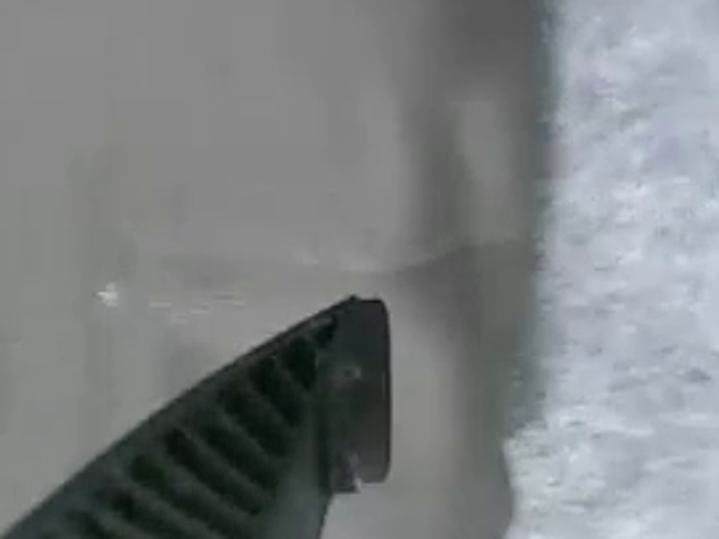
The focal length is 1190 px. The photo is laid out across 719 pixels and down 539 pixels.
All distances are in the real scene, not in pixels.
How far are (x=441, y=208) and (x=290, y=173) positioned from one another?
0.022 m

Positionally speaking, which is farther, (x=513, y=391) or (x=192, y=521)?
(x=513, y=391)

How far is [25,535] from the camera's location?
0.322 ft

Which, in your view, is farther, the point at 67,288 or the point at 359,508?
the point at 359,508

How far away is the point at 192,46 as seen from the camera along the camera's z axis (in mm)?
164

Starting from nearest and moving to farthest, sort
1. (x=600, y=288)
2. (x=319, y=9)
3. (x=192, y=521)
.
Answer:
(x=192, y=521)
(x=319, y=9)
(x=600, y=288)

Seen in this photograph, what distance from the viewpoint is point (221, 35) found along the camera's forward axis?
0.534ft

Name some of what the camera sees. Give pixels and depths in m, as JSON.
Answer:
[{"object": "olive shirt", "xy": [51, 11], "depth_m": 0.163}]

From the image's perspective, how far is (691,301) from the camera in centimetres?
18.0

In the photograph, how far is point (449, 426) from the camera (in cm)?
19.8

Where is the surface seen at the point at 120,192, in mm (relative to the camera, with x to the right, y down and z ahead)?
(-34, -11, 177)

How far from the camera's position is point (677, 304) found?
181 mm

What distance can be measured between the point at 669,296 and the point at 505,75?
0.147 feet

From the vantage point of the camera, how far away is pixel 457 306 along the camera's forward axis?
184 mm

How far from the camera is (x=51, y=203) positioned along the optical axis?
0.178 m

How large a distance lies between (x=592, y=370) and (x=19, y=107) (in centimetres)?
9.4

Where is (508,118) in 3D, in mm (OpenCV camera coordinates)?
(21, -21, 166)
